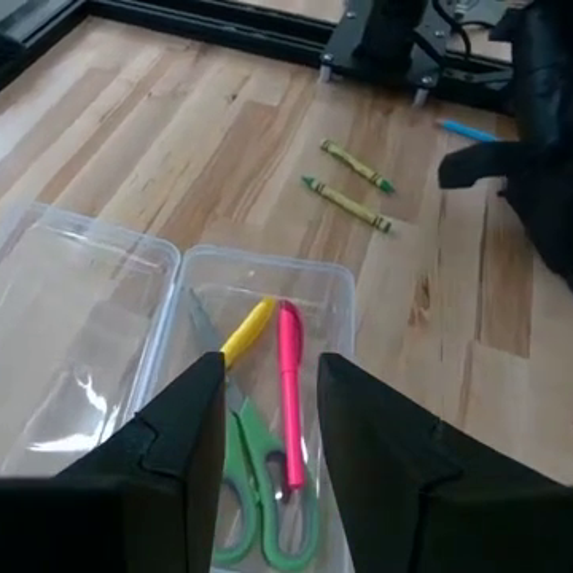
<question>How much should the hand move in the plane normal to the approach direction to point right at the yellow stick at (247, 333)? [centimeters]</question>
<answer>0.1 to the right; 10.4 down</answer>
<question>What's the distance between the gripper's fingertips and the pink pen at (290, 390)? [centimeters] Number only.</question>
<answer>25.4</answer>
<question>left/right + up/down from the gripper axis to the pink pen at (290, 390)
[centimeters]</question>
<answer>3.0 to the right; 13.1 down</answer>
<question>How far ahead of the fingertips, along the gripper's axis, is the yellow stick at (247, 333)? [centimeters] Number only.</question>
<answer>25.2</answer>
